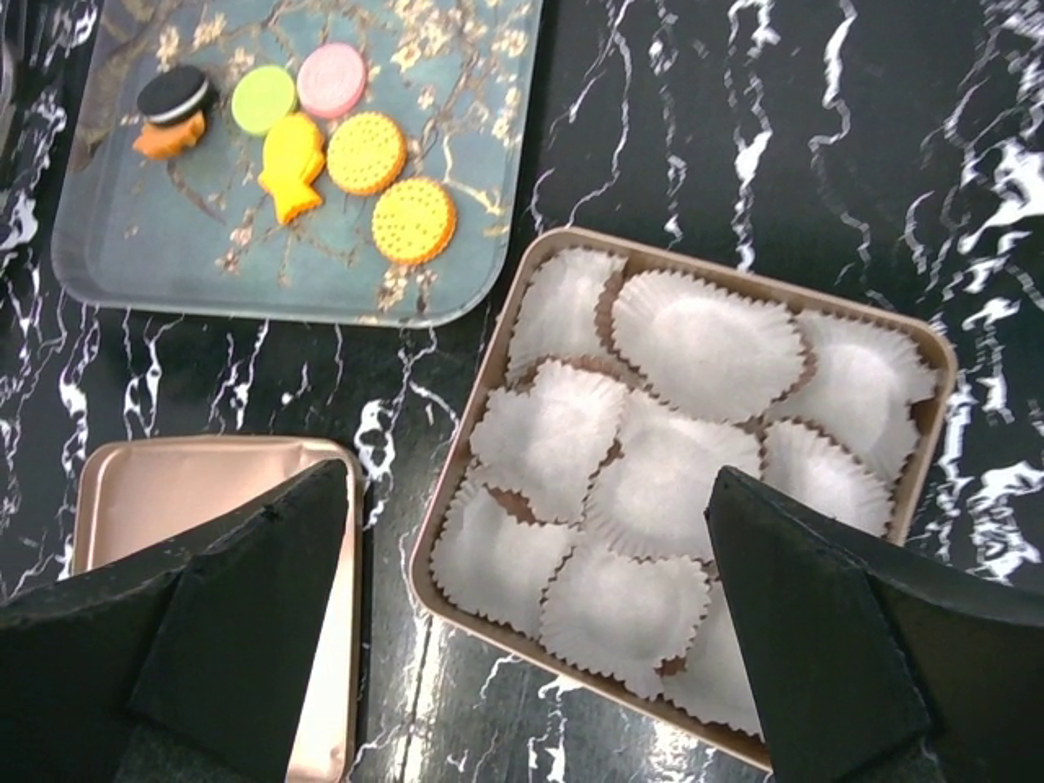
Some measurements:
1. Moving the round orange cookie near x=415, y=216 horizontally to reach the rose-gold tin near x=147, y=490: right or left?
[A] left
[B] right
[A] left
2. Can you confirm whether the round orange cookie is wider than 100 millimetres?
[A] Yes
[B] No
[B] No
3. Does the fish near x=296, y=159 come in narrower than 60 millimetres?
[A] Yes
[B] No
[A] Yes
